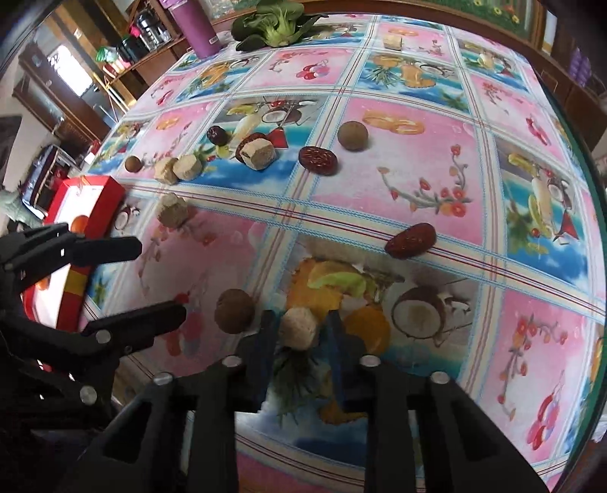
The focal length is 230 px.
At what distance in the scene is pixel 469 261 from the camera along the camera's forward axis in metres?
0.120

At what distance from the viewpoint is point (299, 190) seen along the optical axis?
162 millimetres

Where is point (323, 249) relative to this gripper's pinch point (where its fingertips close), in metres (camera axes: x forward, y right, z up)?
(0.015, 0.013, 0.041)

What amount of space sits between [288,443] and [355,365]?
0.078m

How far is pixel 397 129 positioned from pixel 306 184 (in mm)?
95

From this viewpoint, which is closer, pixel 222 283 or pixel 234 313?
pixel 234 313

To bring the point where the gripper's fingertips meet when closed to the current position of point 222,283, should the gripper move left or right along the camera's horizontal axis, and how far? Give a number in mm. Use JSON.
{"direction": "left", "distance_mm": 54}

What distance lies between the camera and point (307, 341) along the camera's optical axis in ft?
0.373

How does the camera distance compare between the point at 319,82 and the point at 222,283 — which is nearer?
the point at 222,283

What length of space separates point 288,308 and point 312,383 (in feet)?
0.152

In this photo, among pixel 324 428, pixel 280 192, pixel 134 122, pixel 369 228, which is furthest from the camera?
pixel 134 122

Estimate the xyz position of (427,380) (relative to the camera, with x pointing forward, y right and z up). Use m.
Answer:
(0.064, 0.044, -0.043)

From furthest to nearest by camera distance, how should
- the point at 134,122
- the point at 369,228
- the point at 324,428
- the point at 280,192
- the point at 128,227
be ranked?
the point at 134,122
the point at 128,227
the point at 280,192
the point at 369,228
the point at 324,428

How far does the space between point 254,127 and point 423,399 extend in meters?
0.238

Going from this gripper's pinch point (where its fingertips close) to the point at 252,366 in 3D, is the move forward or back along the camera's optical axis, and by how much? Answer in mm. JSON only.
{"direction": "back", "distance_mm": 51}

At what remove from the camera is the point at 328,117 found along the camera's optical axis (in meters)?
0.182

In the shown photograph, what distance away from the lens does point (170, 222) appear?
16.8cm

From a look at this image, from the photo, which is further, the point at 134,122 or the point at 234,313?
the point at 134,122

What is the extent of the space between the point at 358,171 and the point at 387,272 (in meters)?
0.076

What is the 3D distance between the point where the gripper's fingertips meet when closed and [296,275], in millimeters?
28

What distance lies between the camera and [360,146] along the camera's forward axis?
0.514ft

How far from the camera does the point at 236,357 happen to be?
81 millimetres

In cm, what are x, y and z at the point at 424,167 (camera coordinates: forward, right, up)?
(14.8, 9.2, 6.6)

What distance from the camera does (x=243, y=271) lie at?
0.492ft

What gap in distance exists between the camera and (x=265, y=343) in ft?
0.302

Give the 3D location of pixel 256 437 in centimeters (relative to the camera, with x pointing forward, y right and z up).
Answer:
(10.8, -2.7, -10.8)

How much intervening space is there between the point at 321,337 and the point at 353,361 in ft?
0.152
